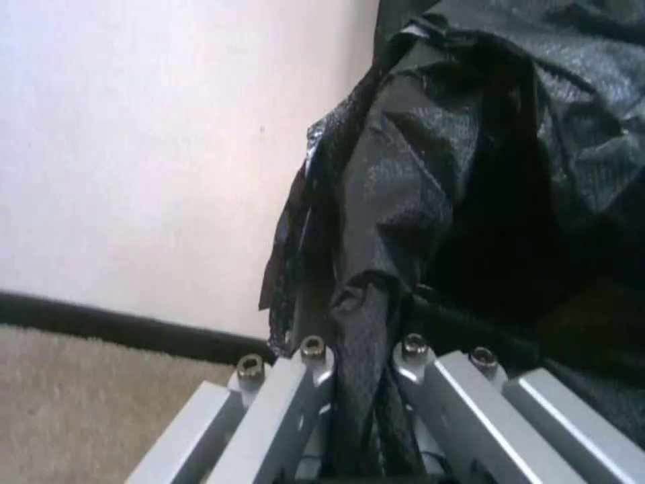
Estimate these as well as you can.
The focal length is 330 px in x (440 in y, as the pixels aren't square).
closer: the spot at pixel column 379, row 146 or the spot at pixel column 46, row 399 = spot at pixel column 379, row 146
farther from viewpoint the spot at pixel column 104, row 218 vs the spot at pixel column 189, row 317 = spot at pixel column 189, row 317
estimated depth of the spot at pixel column 97, row 355 (cm) = 50
